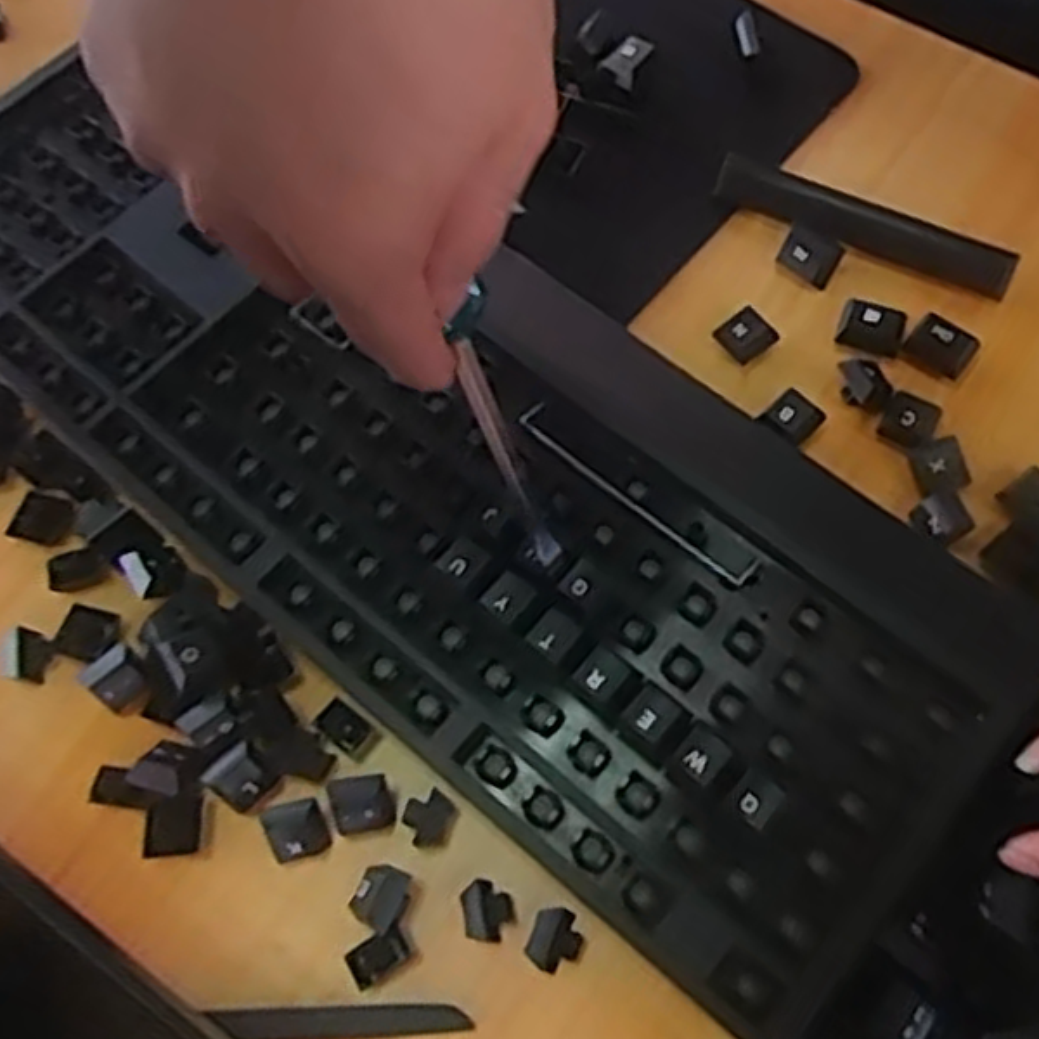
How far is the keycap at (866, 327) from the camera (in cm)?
40.7
